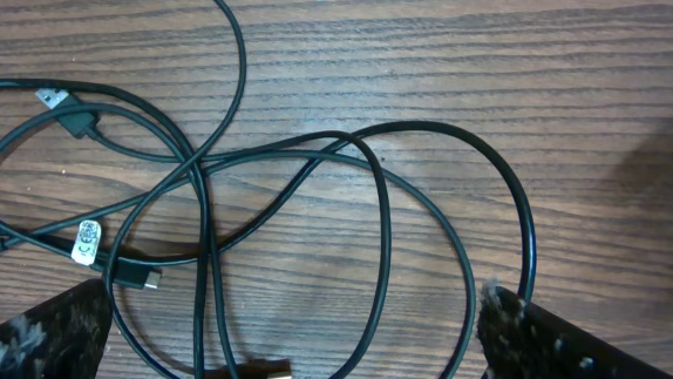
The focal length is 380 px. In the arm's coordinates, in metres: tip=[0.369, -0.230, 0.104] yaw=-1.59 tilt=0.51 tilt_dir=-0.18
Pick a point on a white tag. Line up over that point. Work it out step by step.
White tag: at (90, 230)
Where the gripper would land: (278, 241)
Gap right in the image ~ -0.092 m
Gap up in the image ~ 0.006 m
Image right, in the arm's axes = (cos(yaw), sin(yaw)) = (cos(-1.59), sin(-1.59)) = (-0.019, -1.000)
Image up, in the arm's axes = (-sin(yaw), cos(yaw)) = (1.000, -0.019)
Move = gap right * image right + gap up * image up = -0.092 * (-0.019, -1.000) + 0.006 * (1.000, -0.019) = (0.008, 0.092) m
Goal = tip + move = (0.369, -0.230) + (0.008, 0.092) = (0.377, -0.138) m
Length of the move = sqrt(0.008**2 + 0.092**2) = 0.092 m
Lined up already (within 0.02 m)? 0.092 >= 0.02, so no
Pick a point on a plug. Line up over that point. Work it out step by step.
Plug: at (56, 97)
Where the gripper would land: (278, 241)
Gap right in the image ~ -0.113 m
Gap up in the image ~ 0.072 m
Image right, in the arm's axes = (cos(yaw), sin(yaw)) = (cos(-1.59), sin(-1.59)) = (-0.019, -1.000)
Image up, in the arm's axes = (-sin(yaw), cos(yaw)) = (1.000, -0.019)
Move = gap right * image right + gap up * image up = -0.113 * (-0.019, -1.000) + 0.072 * (1.000, -0.019) = (0.074, 0.112) m
Goal = tip + move = (0.369, -0.230) + (0.074, 0.112) = (0.443, -0.118) m
Length of the move = sqrt(0.074**2 + 0.112**2) = 0.134 m
Lined up already (within 0.02 m)? 0.134 >= 0.02, so no
